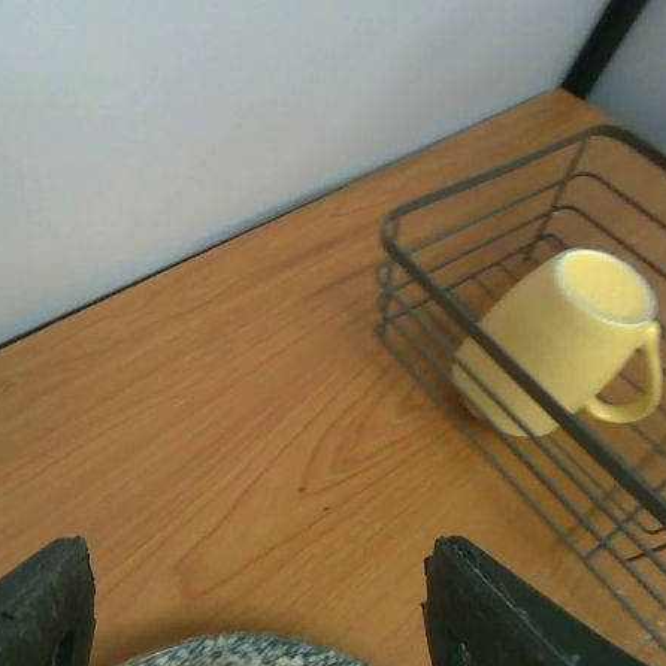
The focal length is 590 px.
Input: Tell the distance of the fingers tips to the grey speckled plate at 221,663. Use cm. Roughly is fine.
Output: 22
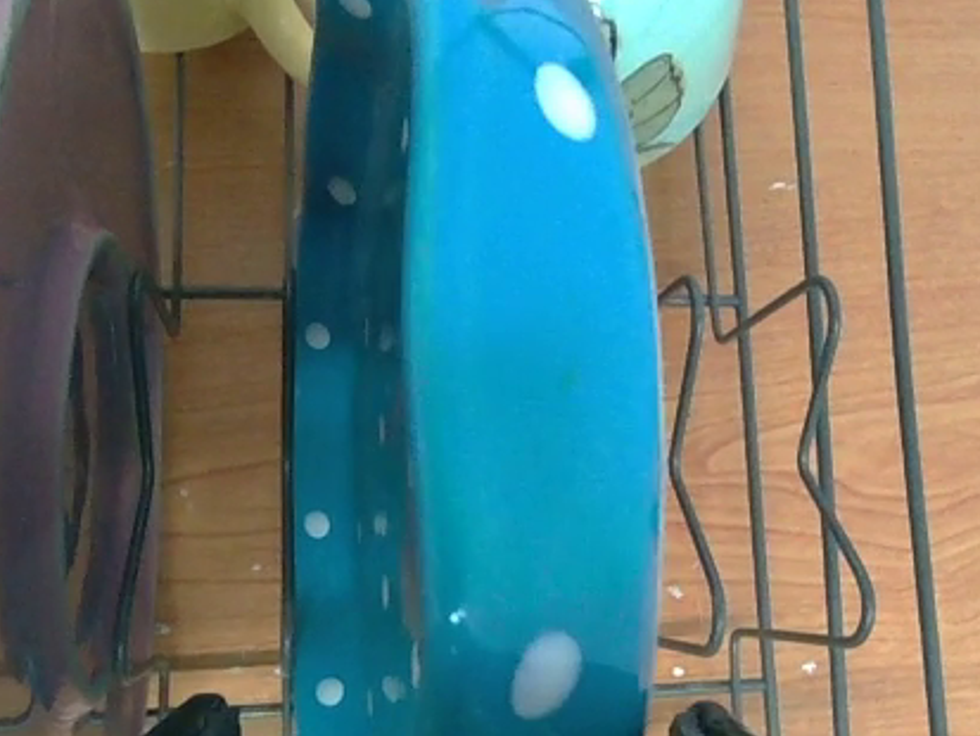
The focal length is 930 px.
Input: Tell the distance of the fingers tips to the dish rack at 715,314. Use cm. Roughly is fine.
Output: 22
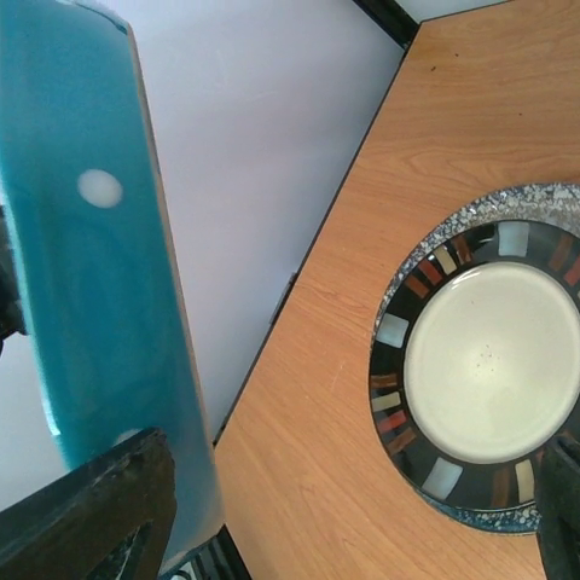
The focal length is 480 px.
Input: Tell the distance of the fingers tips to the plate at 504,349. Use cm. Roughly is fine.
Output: 29
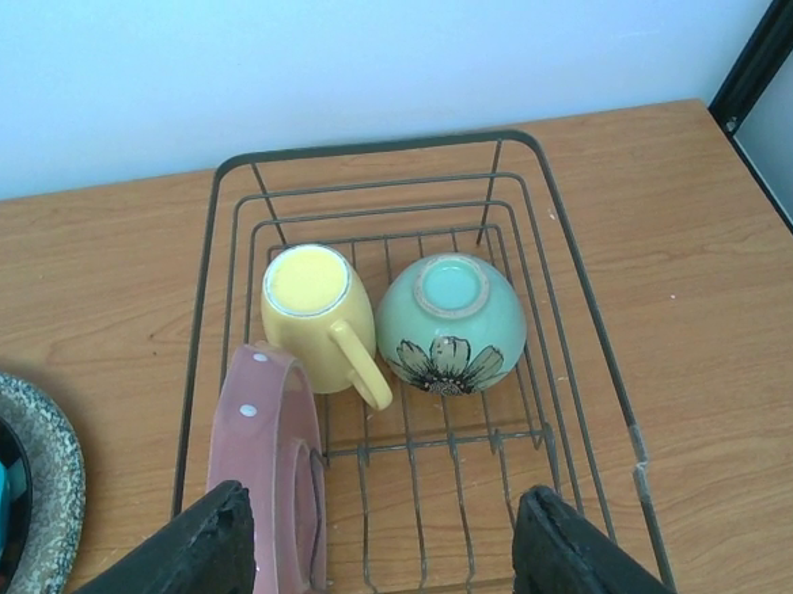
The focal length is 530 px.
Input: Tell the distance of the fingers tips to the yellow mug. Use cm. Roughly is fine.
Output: 24
